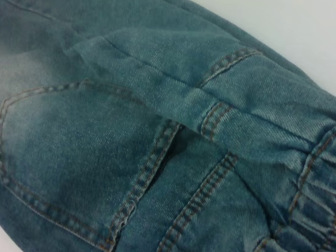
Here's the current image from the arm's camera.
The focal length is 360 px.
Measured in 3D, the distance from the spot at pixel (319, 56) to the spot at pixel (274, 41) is 3.5 cm.
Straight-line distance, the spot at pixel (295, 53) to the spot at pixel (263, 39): 2.6 cm.
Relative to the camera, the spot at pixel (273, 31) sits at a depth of 28.0 cm.
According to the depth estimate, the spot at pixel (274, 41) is 27.7 cm from the camera.
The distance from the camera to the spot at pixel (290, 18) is 28.3 cm.
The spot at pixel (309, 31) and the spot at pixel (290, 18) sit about 1.8 cm from each other.
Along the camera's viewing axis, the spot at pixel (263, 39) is 27.8 cm out.
